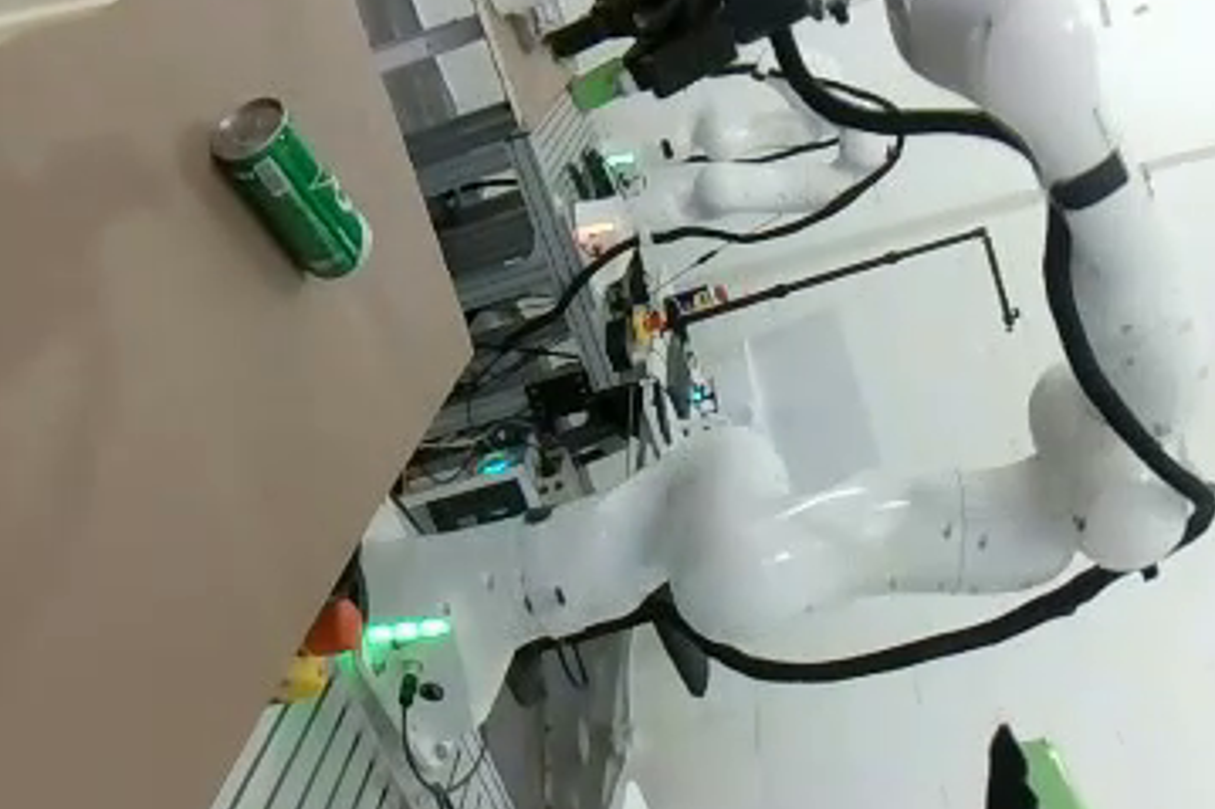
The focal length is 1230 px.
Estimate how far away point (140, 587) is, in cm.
54.7
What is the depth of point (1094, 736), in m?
3.491
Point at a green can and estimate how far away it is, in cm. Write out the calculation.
Location: (292, 191)
Endpoints: (257, 218), (325, 168)
Size in the image = √((325 − 257)² + (218 − 168)²) = 84 px
Actual size ≈ 5.4 cm
Distance from the camera = focal length × actual size / size in the image = 1230 × 5.4 / 84 = 79.1 cm
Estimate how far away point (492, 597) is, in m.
1.039
